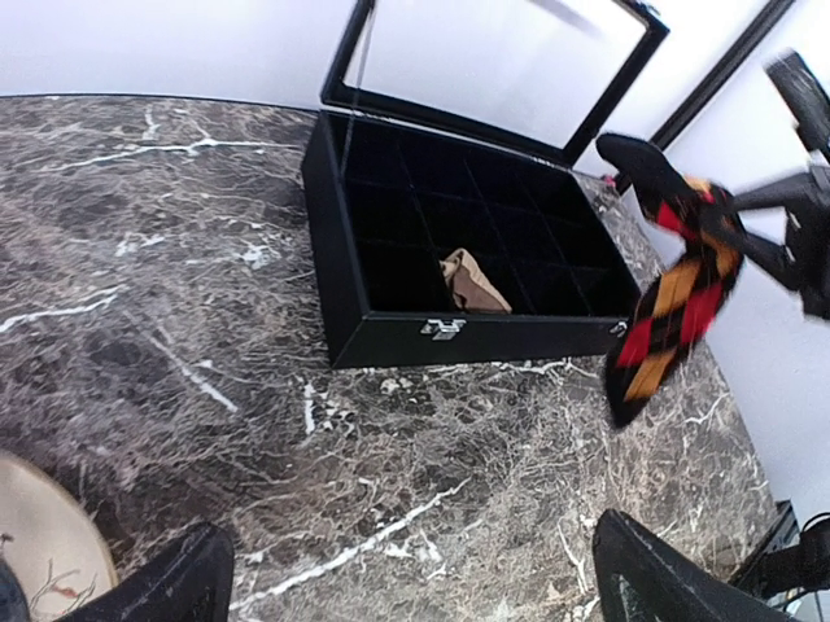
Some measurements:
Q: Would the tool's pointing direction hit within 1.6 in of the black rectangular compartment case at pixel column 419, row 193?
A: Yes.
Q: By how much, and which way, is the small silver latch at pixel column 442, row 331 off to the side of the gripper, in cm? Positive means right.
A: +2.5
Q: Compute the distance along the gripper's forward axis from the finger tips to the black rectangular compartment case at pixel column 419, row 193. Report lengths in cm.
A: 36.7
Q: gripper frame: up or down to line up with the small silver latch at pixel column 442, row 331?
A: down
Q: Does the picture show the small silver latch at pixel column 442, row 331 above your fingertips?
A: Yes.
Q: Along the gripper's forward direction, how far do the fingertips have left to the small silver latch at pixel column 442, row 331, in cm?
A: 21.6
